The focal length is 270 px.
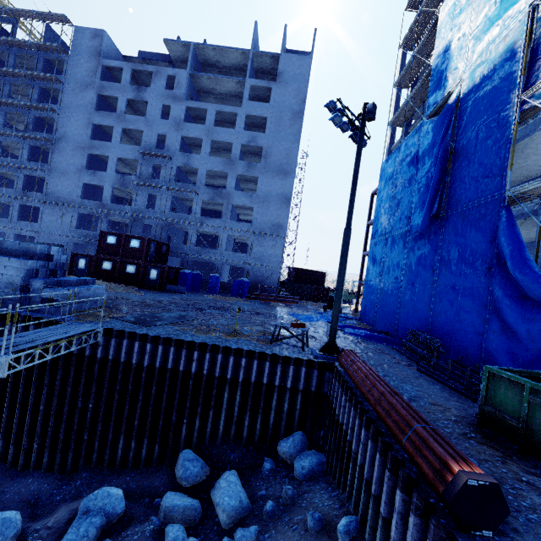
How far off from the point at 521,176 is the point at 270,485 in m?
21.7

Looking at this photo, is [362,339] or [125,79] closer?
[362,339]

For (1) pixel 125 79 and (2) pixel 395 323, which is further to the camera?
(1) pixel 125 79

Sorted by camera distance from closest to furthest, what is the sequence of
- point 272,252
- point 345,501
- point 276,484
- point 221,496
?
point 345,501
point 221,496
point 276,484
point 272,252

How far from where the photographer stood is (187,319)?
15250 millimetres

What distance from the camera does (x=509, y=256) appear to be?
32.5 feet

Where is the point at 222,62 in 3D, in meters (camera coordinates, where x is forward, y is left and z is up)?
(38.66, 6.83, 29.66)

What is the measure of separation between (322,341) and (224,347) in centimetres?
619

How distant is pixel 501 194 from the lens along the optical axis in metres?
11.4

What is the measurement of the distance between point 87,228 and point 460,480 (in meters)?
45.8

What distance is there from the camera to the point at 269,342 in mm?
13062

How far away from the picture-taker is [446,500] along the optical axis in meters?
3.90

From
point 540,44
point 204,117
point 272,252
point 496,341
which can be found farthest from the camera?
point 204,117

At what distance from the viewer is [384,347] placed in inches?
622

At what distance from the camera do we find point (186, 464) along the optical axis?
998 centimetres

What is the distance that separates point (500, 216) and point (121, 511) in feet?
58.9

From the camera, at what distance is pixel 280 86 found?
35594 mm

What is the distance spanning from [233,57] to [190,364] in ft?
139

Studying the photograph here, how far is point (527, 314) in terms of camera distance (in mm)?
9305

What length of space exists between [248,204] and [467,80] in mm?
24636

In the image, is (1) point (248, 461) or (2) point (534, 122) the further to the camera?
(2) point (534, 122)

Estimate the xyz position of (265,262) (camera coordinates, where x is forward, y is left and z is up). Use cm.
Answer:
(3509, 71, 104)

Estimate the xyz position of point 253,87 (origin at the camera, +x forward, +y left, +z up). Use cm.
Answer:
(3691, 236, 2497)
